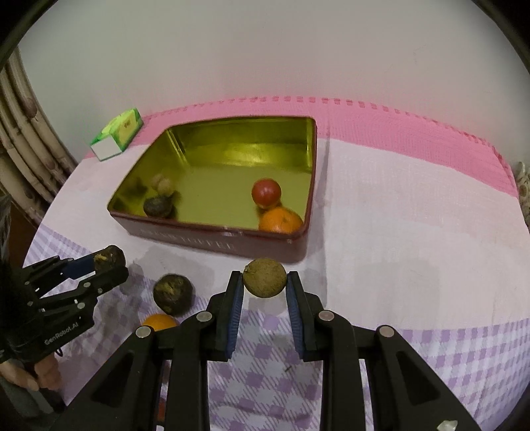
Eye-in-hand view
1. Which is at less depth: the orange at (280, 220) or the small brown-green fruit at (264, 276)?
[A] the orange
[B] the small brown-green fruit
B
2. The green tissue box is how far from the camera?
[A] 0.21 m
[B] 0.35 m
B
